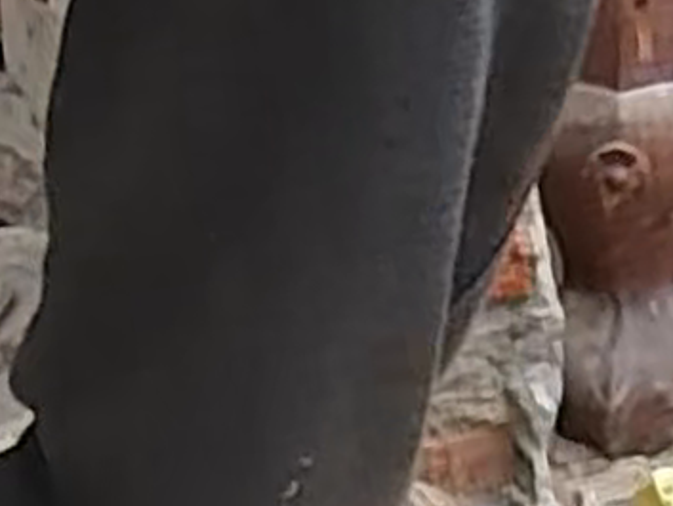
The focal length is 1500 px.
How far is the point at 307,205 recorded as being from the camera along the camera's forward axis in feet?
1.12

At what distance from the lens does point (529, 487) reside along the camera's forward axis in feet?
3.06

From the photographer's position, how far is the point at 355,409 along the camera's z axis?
37.5 cm

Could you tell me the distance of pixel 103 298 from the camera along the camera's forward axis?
399 mm

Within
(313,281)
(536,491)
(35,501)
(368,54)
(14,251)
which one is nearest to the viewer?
(368,54)

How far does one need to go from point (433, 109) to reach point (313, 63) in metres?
0.03

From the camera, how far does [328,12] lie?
313 mm

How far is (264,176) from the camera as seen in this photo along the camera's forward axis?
1.121 ft

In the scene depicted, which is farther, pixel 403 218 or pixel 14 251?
pixel 14 251

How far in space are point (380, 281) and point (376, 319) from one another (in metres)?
0.01

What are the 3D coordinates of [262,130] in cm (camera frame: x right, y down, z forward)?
(-1.7, -2.7, 33.6)

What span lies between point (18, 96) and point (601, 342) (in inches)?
22.06

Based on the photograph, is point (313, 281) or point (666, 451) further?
point (666, 451)

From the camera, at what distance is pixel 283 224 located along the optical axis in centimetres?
34.6

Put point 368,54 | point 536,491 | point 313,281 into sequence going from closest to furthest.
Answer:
point 368,54 < point 313,281 < point 536,491

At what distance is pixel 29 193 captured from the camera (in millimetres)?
1152

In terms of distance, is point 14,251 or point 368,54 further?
point 14,251

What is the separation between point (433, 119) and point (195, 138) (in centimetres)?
5.8

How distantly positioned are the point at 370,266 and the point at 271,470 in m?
0.07

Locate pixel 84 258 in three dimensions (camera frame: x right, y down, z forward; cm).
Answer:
(-6.7, 0.2, 40.0)

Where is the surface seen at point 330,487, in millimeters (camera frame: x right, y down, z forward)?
(-2, 61, 392)

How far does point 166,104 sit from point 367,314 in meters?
0.07

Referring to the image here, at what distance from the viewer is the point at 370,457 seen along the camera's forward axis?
0.39m
